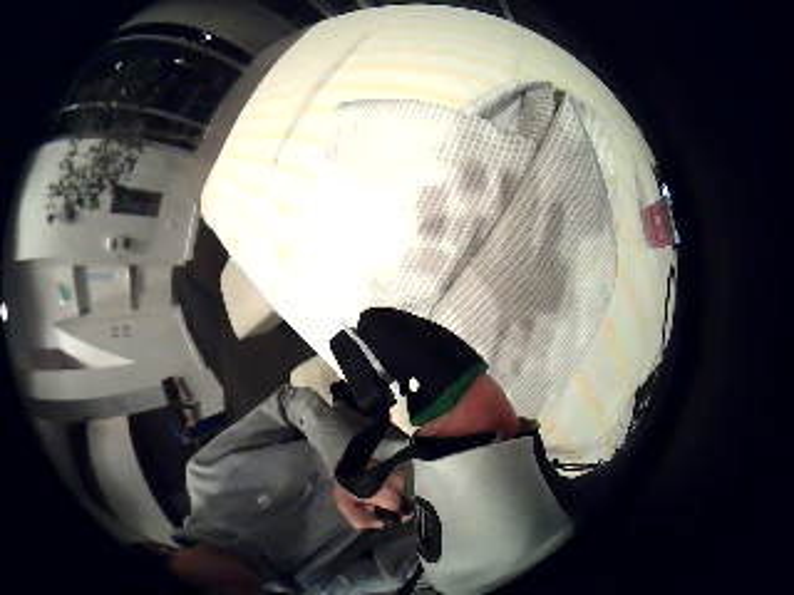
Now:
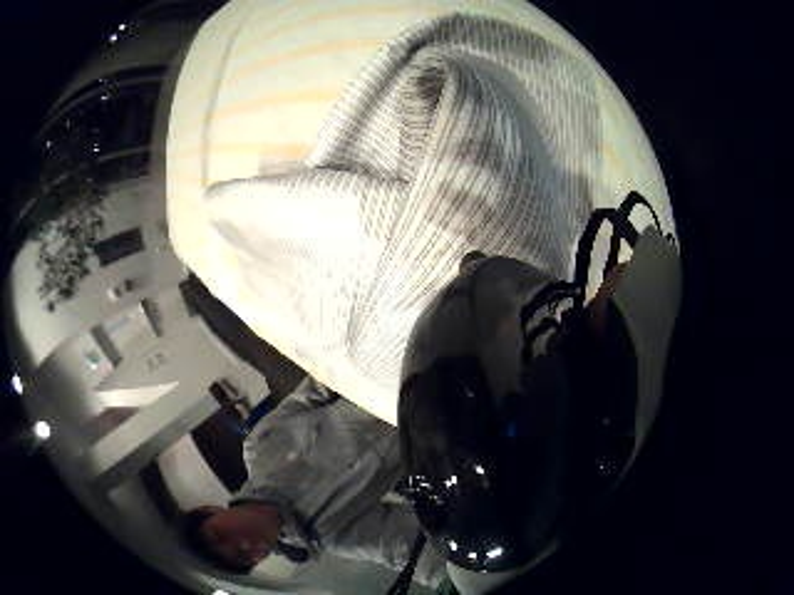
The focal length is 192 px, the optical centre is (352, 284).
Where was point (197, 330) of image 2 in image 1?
[172, 320]
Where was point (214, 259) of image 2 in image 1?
[257, 212]
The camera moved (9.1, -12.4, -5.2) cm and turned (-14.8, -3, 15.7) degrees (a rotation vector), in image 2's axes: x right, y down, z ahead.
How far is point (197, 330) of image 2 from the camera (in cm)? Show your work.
Match in image 1: (172, 320)
Lens distortion: too large to triangulate
Estimated depth ≈ 259.6 cm
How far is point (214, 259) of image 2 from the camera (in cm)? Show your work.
Match in image 1: (257, 212)
Lens distortion: too large to triangulate
Estimated depth ≈ 38.3 cm
